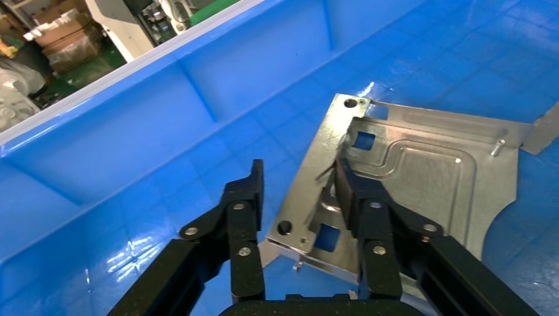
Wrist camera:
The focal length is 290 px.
Operator: the depth at the spot at (138, 48)?
Robot: 1.404 meters
Operator: the depth at the spot at (503, 126)?
Robot: 0.193 meters
Operator: the depth at the spot at (115, 33)?
Robot: 1.336 meters
Operator: the depth at the spot at (187, 191)?
Robot: 0.255 meters
Operator: the depth at the spot at (118, 281)?
Robot: 0.222 meters
Operator: the depth at the spot at (57, 225)?
Robot: 0.268 meters
